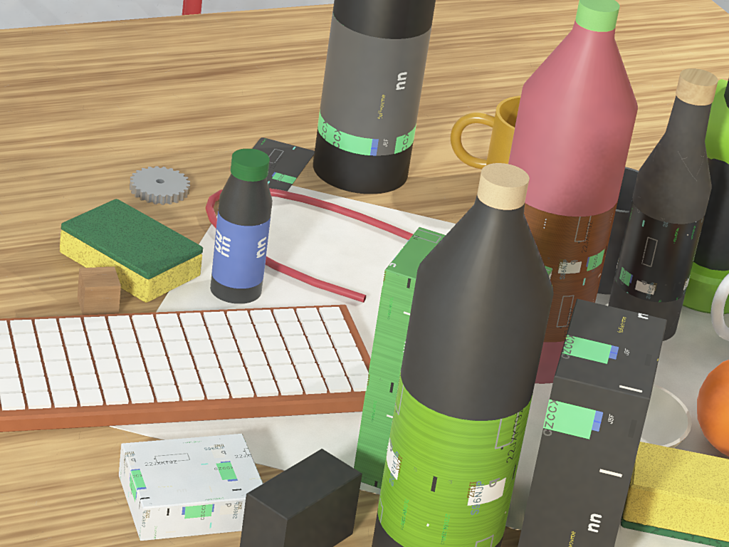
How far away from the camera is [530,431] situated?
1.60 metres

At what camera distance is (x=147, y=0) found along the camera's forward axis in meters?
4.15

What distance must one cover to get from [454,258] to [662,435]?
1.227ft

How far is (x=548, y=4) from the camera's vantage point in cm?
228.0

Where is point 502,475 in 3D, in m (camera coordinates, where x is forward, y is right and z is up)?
(1.371, 0.091, -0.133)

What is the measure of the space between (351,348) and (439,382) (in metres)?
0.31

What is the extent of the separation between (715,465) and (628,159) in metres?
0.54

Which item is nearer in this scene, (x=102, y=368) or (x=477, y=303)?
(x=477, y=303)

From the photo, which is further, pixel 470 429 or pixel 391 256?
pixel 391 256

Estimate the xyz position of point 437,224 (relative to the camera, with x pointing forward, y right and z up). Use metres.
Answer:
(1.845, 0.065, 0.043)

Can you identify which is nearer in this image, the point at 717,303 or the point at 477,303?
the point at 477,303

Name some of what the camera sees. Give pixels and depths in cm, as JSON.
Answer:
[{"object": "sponge", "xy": [132, 248], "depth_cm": 169.2}]

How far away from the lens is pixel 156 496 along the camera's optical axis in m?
1.43

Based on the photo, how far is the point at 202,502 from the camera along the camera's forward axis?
4.687 feet

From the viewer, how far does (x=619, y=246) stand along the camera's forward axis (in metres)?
1.75

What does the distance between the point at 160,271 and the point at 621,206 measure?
0.41 meters

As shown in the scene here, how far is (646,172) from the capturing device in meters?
1.67

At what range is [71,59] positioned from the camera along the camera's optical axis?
6.646ft
